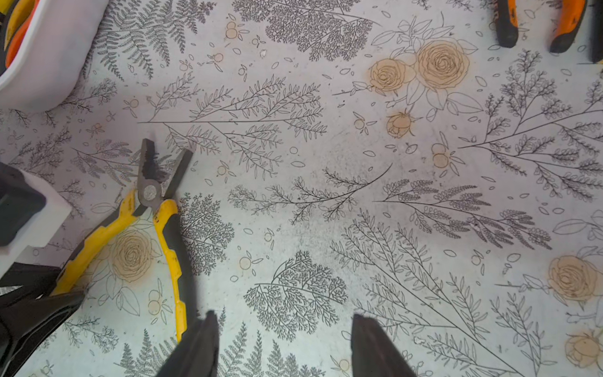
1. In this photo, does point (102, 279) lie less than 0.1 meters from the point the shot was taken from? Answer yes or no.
No.
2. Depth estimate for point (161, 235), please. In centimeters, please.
Roughly 24.6 centimeters.
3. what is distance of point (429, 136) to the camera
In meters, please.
0.240 meters from the camera.
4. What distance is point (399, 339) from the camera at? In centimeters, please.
It's 22.8 centimeters away.
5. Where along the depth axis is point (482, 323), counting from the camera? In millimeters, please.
Estimated at 224 millimeters.
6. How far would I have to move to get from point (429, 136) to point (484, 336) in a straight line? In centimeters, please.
12.9 centimeters
